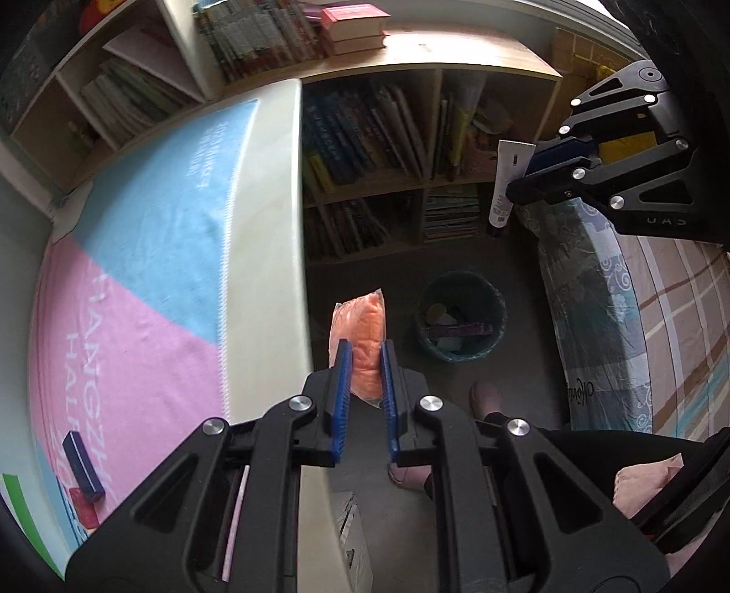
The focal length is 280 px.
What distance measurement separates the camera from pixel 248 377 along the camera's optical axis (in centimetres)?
19.6

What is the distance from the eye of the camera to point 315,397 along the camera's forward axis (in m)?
0.082

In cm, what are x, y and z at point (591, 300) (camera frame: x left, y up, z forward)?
(-59.9, -3.9, 57.1)

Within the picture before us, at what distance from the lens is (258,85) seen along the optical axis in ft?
1.226

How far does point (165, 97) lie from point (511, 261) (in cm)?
117.8

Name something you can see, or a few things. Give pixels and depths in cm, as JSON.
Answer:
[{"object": "table", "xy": [269, 237], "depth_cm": 23.9}, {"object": "floor bin", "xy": [461, 315], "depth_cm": 88.2}]

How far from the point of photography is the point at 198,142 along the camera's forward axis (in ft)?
1.011

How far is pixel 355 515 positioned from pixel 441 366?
57.0 cm

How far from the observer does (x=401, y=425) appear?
71 millimetres

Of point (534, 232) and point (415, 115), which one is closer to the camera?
point (415, 115)

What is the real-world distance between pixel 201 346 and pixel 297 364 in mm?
90

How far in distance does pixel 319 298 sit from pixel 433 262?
438mm

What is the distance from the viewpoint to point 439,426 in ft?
0.222

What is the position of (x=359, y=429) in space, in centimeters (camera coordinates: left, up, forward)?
(2.2, -47.3, 83.8)

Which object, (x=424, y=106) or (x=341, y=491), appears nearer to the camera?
(x=424, y=106)

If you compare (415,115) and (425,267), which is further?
(425,267)

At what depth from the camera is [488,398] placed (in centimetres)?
80.9

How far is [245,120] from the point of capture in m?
0.312
